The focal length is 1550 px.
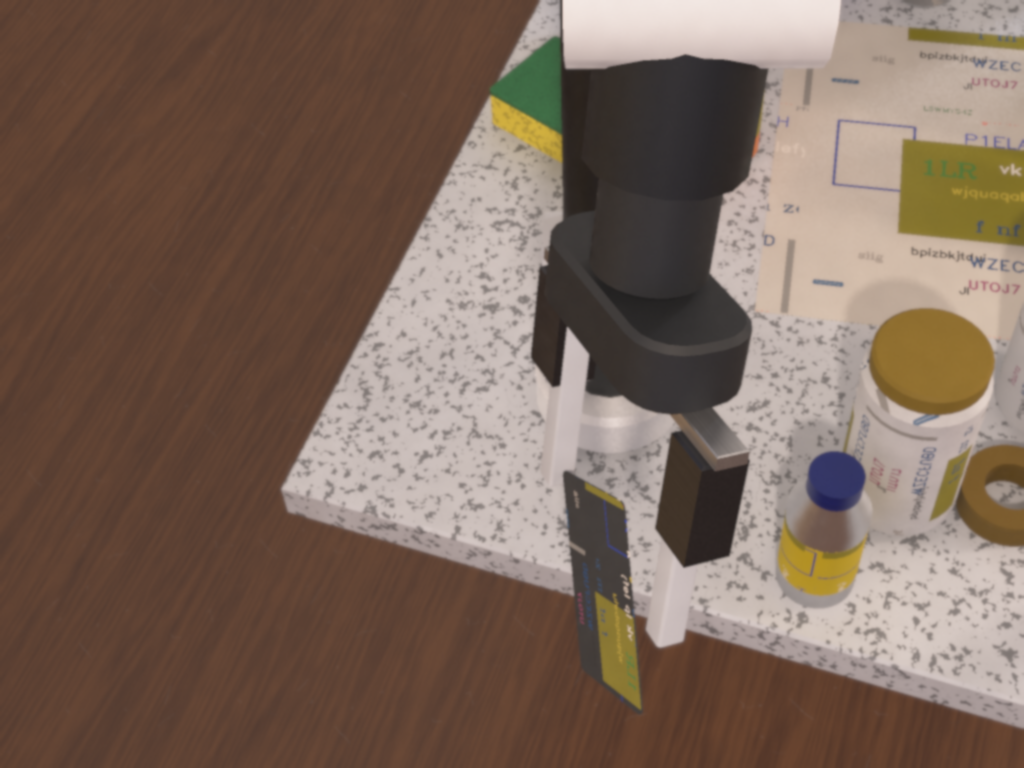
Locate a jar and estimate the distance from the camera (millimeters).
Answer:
(919,415), 820 millimeters

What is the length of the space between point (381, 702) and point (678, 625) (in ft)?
3.343

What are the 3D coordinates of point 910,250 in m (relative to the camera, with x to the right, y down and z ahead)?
(0.268, -0.090, 1.046)

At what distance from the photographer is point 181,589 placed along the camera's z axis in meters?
1.613

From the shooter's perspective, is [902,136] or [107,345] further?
[107,345]

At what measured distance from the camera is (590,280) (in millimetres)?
514

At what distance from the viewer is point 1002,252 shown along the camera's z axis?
3.416 feet

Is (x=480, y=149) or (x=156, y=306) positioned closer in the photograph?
(x=480, y=149)

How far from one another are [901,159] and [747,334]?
2.128ft

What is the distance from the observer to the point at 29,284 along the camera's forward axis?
187.8cm

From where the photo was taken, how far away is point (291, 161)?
6.513ft

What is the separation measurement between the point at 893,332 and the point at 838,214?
0.252 meters

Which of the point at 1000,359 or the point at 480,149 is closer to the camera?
the point at 1000,359

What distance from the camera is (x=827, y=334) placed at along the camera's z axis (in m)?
1.006

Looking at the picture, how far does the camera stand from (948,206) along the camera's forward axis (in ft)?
3.505

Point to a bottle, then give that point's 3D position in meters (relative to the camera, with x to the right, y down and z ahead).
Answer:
(824,532), at (0.166, 0.079, 0.827)

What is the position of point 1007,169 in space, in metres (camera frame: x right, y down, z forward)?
(0.347, -0.150, 1.087)

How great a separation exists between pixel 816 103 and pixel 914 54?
93 millimetres

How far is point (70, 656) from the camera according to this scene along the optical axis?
5.156 feet
